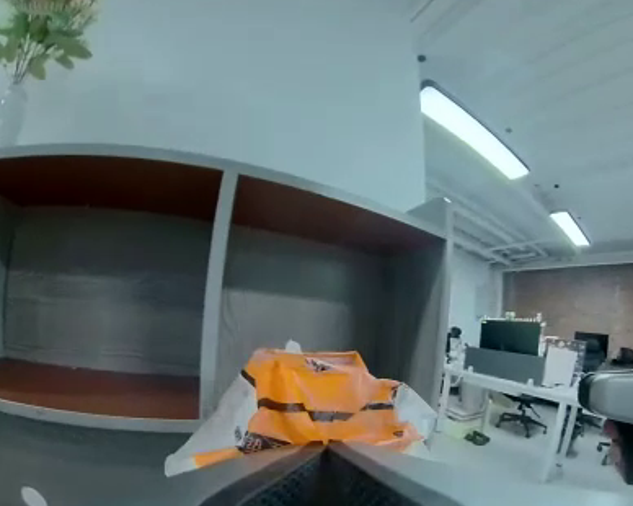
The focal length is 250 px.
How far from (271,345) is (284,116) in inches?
14.06

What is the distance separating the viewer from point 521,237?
368.6 centimetres

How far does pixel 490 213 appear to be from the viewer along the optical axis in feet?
10.71

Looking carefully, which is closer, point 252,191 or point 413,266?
point 252,191

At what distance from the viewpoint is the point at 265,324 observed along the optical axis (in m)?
0.31

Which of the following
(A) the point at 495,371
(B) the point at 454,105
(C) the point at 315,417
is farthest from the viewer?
(A) the point at 495,371

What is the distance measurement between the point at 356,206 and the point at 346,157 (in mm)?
207

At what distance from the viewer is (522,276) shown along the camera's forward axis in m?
4.45

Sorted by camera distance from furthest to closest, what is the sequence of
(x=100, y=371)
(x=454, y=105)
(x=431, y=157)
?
(x=431, y=157)
(x=454, y=105)
(x=100, y=371)

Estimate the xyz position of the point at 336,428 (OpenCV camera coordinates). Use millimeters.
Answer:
(9, 77, 91)

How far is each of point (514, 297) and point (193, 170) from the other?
6259mm

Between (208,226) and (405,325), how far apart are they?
0.980 ft

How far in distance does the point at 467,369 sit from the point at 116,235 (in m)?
2.88

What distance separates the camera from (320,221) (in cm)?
29.8

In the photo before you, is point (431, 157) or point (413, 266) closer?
point (413, 266)

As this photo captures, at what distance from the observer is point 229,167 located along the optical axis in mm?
212

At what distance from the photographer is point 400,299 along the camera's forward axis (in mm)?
346

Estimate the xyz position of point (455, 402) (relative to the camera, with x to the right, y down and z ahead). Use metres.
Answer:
(1.777, 1.798, 2.430)

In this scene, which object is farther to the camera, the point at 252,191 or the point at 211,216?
the point at 211,216

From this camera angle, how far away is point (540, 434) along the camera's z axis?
1.95m

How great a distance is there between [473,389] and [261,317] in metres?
3.10

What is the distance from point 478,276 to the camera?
15.025 feet

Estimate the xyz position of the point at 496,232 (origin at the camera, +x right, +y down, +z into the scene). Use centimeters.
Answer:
(289.5, -46.4, 353.1)
